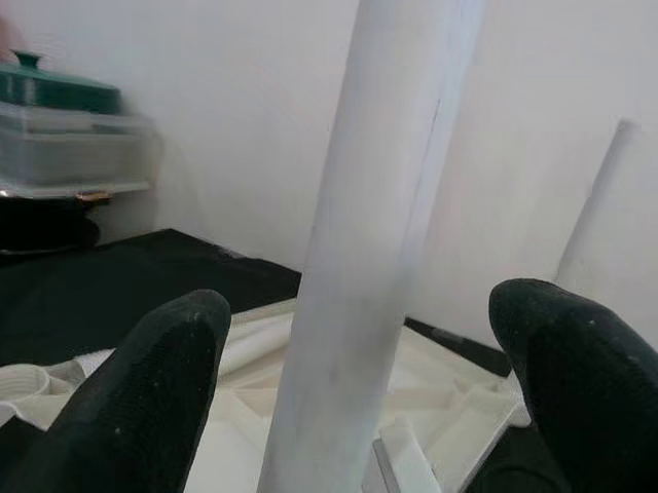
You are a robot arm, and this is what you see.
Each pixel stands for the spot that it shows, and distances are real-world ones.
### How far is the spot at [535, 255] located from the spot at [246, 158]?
53.2 centimetres.

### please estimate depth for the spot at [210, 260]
81.7 centimetres.

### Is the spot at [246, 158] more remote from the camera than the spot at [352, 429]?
Yes.

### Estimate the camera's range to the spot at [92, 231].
83.8 centimetres.

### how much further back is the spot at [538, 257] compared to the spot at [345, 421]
51.9 centimetres.

